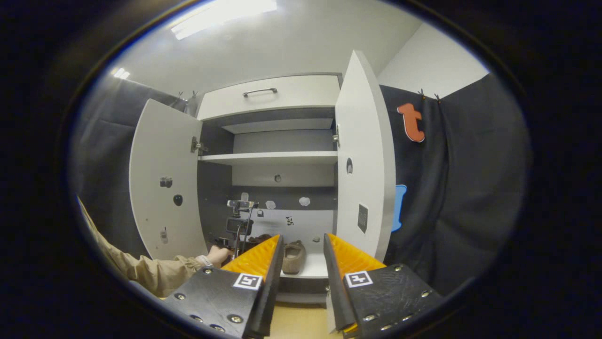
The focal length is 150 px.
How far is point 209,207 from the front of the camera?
0.490 meters

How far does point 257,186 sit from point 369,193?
0.593 metres

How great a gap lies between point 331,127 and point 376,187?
524 mm

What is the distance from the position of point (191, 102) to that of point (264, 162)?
0.873 m

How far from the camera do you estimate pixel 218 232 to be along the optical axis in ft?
1.744

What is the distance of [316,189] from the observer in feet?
2.166

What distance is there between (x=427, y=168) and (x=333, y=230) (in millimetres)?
628

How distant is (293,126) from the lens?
612 millimetres

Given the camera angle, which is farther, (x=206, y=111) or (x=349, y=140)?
(x=206, y=111)

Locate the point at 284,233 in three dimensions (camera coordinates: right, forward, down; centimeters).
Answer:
(-8.6, 65.9, 32.4)

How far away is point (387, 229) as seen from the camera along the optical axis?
0.129 m

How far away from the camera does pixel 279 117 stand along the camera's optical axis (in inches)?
18.72

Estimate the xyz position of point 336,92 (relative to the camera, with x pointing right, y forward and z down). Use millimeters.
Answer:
(104, 389, -276)

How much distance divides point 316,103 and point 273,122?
0.213 meters

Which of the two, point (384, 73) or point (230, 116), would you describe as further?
point (384, 73)

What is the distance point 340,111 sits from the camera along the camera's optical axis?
0.321 m

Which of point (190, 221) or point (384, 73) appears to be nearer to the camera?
point (190, 221)

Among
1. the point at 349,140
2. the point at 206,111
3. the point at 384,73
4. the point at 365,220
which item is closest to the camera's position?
the point at 365,220

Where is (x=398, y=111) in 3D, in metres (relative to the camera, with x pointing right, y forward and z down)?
(0.531, 0.652, -0.391)

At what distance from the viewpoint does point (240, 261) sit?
0.090 m

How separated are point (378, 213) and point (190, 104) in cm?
123.3

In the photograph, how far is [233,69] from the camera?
4.205 feet

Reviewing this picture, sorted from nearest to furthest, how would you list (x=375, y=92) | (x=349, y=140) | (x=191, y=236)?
(x=375, y=92) < (x=349, y=140) < (x=191, y=236)
